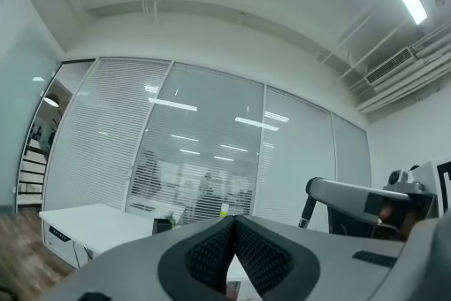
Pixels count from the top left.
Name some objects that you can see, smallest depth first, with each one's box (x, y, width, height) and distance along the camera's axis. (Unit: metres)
1. white window blind: [128, 64, 135, 160]; 1.111 m
2. white window blind: [255, 88, 80, 144]; 1.353 m

